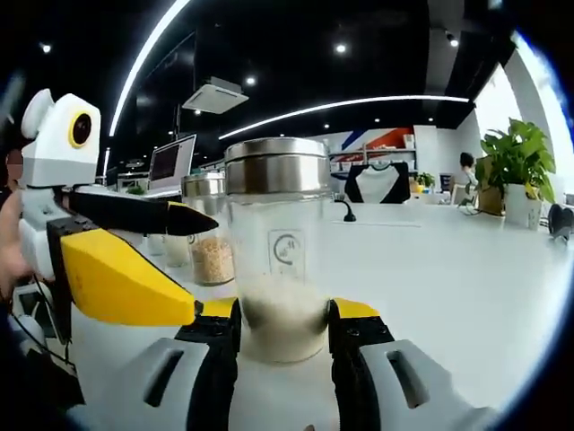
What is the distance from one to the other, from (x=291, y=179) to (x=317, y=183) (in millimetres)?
12

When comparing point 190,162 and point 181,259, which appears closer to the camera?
point 181,259

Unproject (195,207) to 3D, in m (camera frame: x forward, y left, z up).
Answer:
(0.178, 0.090, 0.007)

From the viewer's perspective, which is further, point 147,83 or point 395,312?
point 147,83

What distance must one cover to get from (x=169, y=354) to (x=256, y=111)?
491.7 centimetres

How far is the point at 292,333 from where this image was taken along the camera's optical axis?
0.286 ft

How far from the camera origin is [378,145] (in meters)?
4.493

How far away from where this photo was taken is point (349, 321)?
0.076m

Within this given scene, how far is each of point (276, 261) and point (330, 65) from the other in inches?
138.88

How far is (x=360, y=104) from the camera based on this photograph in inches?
152.95

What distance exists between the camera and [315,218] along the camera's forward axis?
0.082m

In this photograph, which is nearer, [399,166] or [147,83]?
[147,83]

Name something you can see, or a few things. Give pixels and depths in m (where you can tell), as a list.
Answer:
- white table (466, 269)
- seasoning bottle (276, 242): 0.078 m

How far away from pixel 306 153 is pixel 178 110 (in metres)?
0.989

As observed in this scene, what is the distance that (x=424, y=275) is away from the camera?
171mm

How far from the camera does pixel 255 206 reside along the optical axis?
3.06 inches

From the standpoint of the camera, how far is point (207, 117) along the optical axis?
3814 mm

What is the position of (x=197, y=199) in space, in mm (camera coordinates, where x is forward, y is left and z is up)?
(176, 86, 15)
